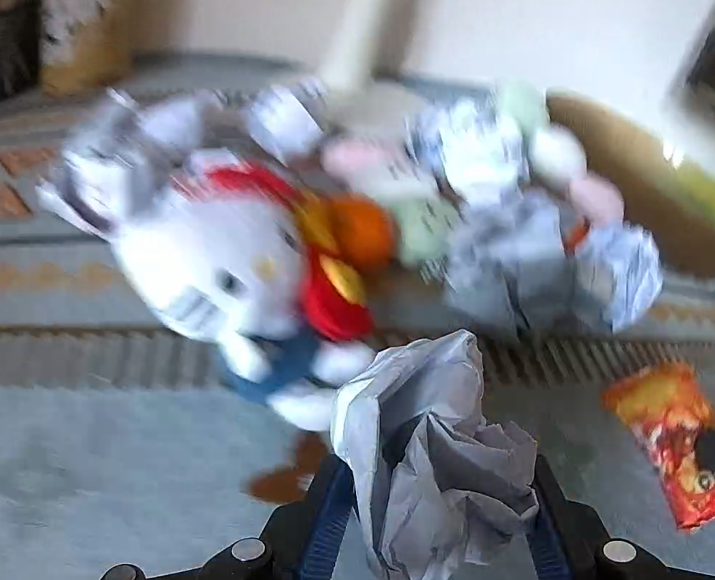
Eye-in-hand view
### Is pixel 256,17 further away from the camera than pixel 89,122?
yes

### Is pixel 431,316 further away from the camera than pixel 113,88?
no

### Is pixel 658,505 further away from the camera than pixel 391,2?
no

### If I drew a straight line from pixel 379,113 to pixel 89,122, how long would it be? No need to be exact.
24 cm

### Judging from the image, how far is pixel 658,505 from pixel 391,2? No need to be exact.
41 cm

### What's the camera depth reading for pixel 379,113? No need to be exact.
35 cm

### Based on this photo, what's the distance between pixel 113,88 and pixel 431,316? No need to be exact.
36 cm

